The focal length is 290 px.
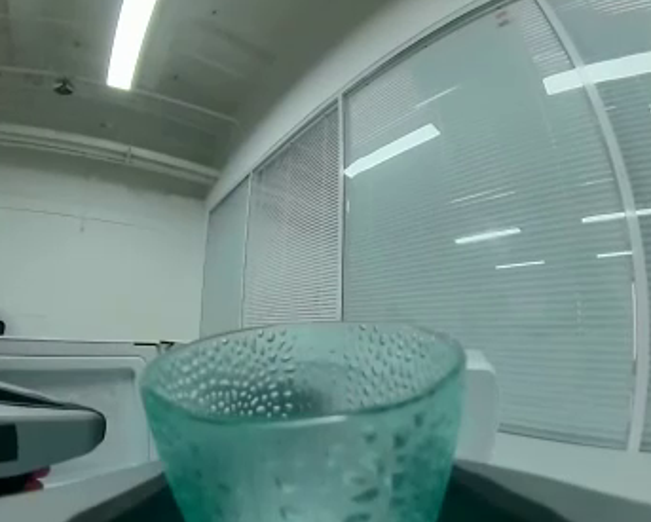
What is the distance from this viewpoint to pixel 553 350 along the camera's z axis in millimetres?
648

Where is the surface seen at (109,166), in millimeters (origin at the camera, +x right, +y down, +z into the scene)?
(-2346, -1148, 2727)

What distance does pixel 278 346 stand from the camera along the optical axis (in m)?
0.092

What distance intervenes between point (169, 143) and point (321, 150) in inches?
87.41

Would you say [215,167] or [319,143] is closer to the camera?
[319,143]

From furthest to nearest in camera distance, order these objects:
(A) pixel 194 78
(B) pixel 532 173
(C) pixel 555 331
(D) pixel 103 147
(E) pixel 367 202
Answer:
1. (A) pixel 194 78
2. (D) pixel 103 147
3. (E) pixel 367 202
4. (B) pixel 532 173
5. (C) pixel 555 331

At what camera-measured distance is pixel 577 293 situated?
2.086ft

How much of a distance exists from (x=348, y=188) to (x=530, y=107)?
84.9 cm

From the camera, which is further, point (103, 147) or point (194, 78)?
point (194, 78)

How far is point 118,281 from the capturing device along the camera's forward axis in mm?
2578

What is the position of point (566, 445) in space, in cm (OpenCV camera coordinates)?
(63.4, 43.6, 51.5)

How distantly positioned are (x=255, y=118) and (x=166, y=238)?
1.590 m

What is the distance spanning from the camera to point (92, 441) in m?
0.118

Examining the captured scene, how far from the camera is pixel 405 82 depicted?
1278 millimetres

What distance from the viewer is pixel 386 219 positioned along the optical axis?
3.984 ft

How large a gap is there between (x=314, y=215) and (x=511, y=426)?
4.406 feet

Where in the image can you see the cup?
(306, 475)

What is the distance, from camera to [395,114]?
50.80 inches
